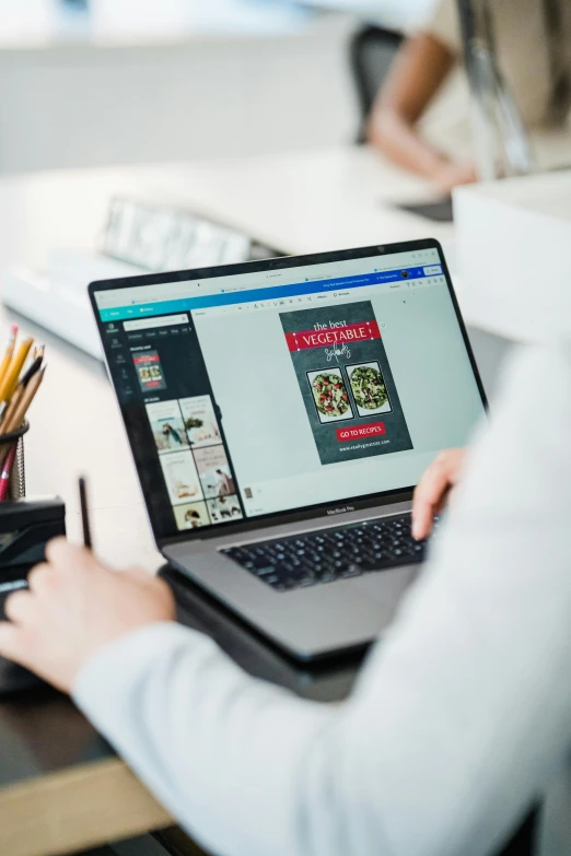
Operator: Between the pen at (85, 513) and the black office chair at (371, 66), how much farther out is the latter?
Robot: 8.3 feet
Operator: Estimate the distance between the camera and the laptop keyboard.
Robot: 4.7 feet
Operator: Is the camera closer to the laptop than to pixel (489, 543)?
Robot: no
